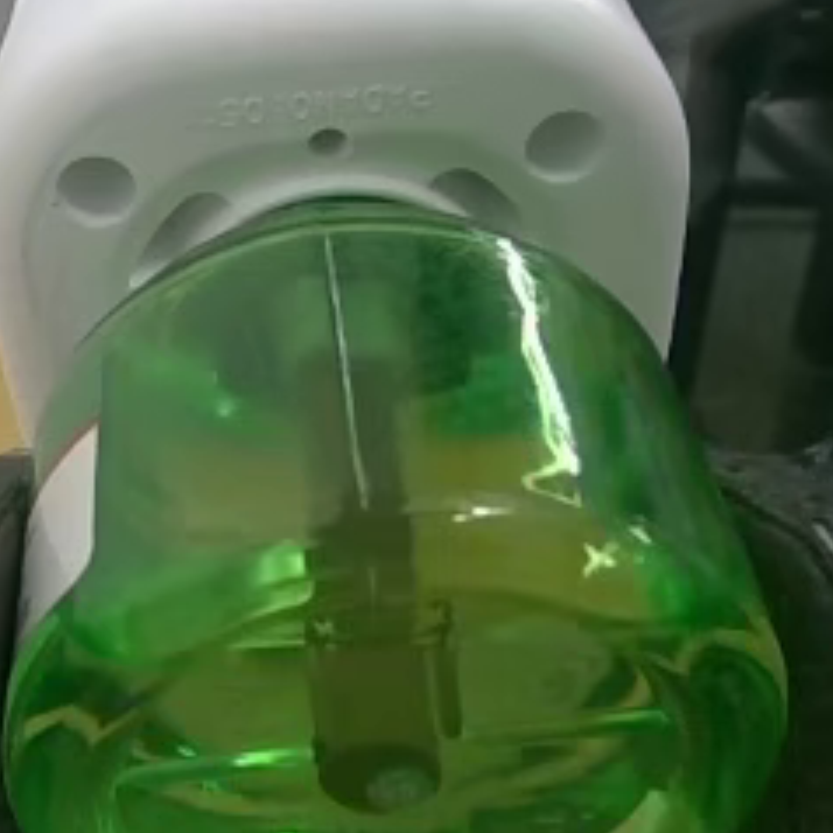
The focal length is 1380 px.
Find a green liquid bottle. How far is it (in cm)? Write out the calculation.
Pixel: (400, 677)
Edge pixels: (28, 552), (769, 630)
Span in the image = sqrt((769 - 28)^2 + (630 - 552)^2) = 745 px
Physical span ≈ 3.9 cm
Distance = focal length * physical span / span in the image = 1380 * 3.9 / 745 = 7.2 cm
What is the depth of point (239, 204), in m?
0.095
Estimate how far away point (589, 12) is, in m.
0.090
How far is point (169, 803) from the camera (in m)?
0.073
